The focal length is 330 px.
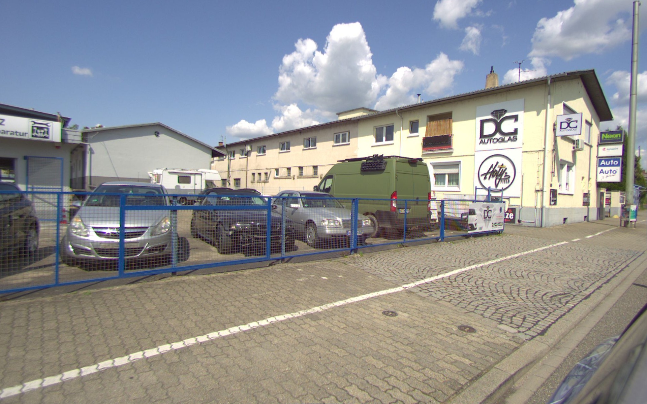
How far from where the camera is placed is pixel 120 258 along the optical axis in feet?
17.5

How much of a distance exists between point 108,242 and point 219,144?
166ft

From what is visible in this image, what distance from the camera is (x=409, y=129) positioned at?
23026mm

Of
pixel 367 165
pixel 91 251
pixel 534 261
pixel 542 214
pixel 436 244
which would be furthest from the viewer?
pixel 542 214

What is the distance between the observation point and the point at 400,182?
33.7 feet

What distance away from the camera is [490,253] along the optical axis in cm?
842

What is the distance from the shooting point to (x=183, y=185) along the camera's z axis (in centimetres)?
2622

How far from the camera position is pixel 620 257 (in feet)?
28.5

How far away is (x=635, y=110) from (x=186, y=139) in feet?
112

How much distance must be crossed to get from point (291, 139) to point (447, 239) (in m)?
24.9

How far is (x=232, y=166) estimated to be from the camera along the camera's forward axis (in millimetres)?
43533

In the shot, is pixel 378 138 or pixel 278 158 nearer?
pixel 378 138

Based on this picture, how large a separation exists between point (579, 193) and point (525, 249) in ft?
48.2

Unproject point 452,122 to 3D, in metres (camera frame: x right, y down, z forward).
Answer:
(8.10, -4.43, 20.40)

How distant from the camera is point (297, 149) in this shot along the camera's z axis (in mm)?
32751

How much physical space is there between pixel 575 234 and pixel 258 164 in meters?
30.5

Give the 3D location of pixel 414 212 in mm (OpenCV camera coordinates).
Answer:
(2660, 400, 9329)

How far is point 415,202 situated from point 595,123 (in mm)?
21197

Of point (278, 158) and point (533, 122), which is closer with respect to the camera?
point (533, 122)

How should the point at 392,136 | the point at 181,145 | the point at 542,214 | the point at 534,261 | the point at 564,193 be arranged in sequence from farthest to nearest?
the point at 181,145, the point at 392,136, the point at 564,193, the point at 542,214, the point at 534,261

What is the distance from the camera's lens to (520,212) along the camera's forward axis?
17664 mm

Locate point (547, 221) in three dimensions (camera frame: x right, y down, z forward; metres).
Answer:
(11.40, 1.12, 16.70)
